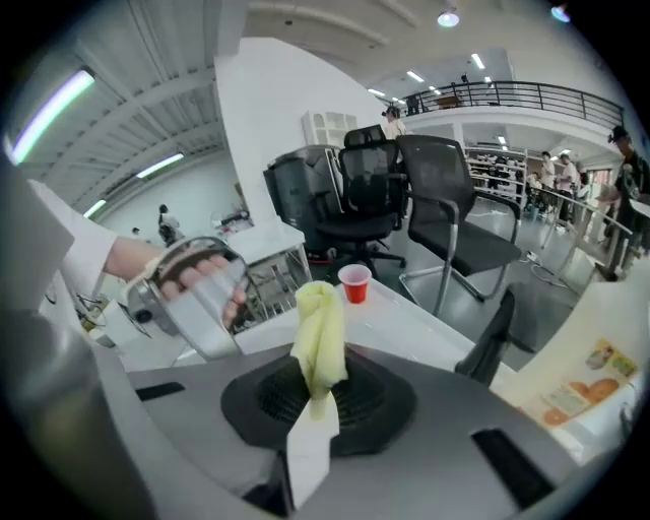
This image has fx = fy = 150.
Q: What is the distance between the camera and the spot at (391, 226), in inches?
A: 34.2 in
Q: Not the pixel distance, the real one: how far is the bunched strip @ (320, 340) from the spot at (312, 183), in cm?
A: 127.0 cm
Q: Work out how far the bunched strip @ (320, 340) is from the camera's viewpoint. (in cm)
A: 8.6 cm
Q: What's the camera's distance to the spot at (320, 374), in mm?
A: 76 mm
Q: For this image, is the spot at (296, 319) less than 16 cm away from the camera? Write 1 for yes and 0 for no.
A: 0
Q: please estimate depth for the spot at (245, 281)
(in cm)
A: 13.5 cm
